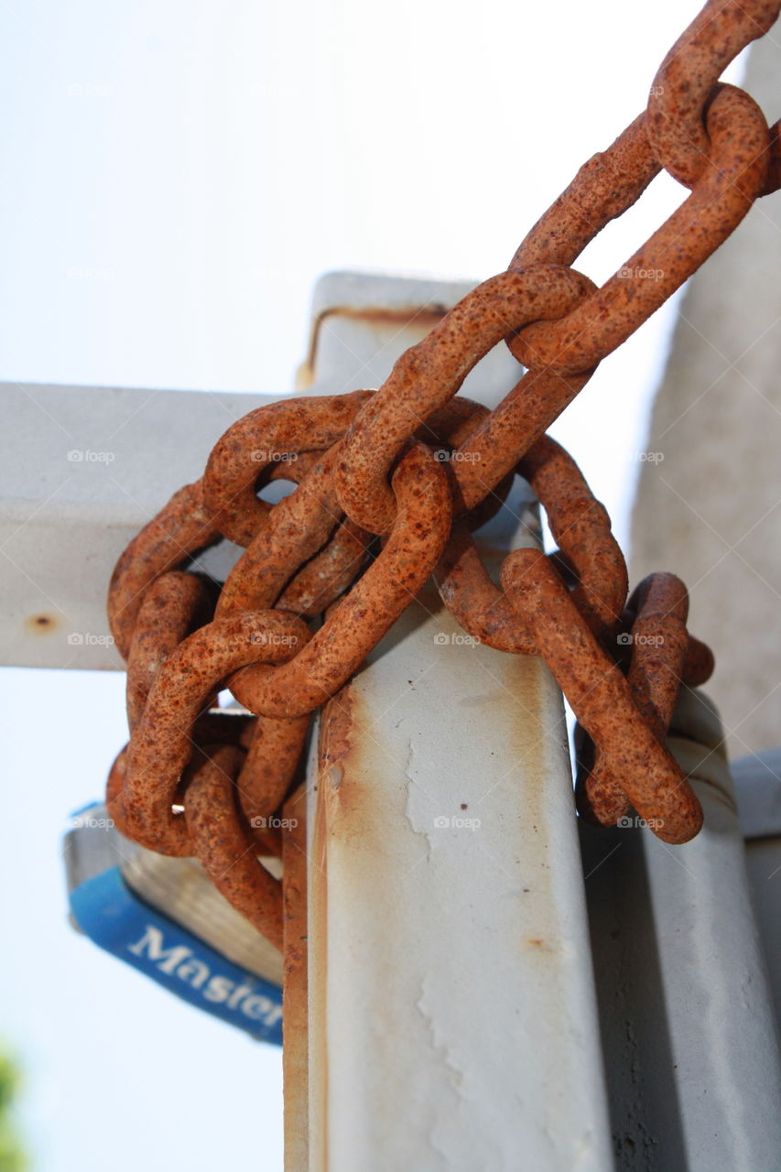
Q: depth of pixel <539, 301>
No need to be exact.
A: ~191 millimeters
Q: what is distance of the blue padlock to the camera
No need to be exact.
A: ~272 millimeters
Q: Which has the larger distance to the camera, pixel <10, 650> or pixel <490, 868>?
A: Pixel <10, 650>
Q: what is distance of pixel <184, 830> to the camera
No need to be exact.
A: ~214 millimeters
